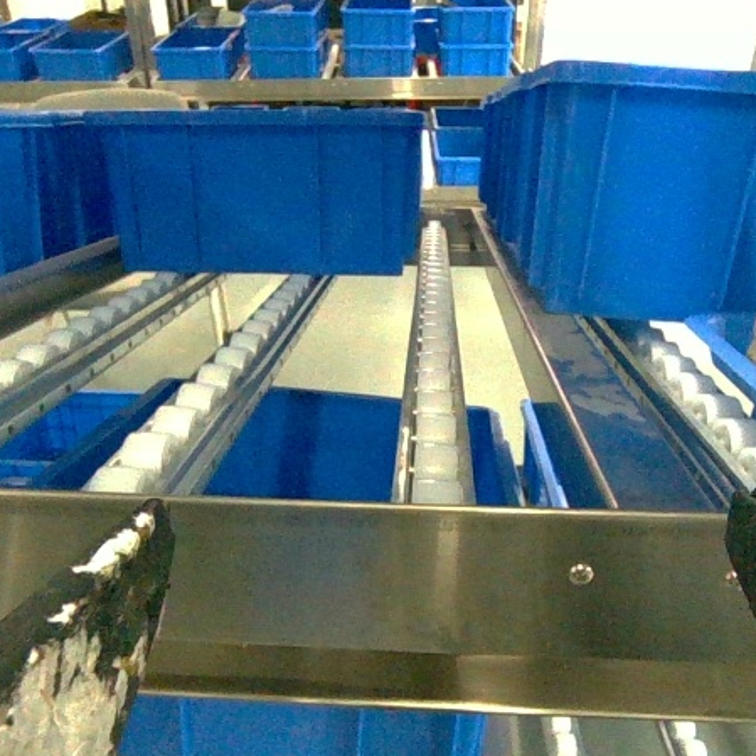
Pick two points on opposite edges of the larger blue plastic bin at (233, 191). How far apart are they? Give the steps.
Real span ≈ 31.8 cm
Endpoints: (111, 191), (418, 191)
Span in pixels = 418 − 111 = 307 px
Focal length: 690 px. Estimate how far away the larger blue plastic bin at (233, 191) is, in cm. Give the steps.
Distance from the camera = focal length × real span / span in pixels = 690 × 31.8 / 307 = 71.5 cm
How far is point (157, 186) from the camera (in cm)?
69.9
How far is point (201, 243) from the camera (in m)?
0.719
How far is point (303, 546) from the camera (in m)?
0.251
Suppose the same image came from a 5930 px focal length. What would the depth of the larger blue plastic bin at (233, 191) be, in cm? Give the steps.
Distance from the camera = focal length × real span / span in pixels = 5930 × 31.8 / 307 = 614.2 cm
